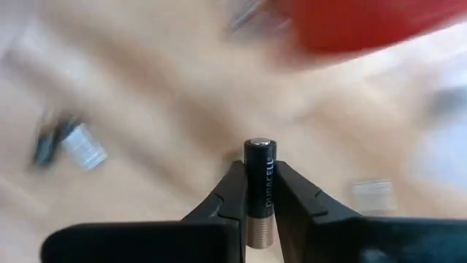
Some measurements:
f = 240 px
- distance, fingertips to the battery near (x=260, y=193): 1.6 cm
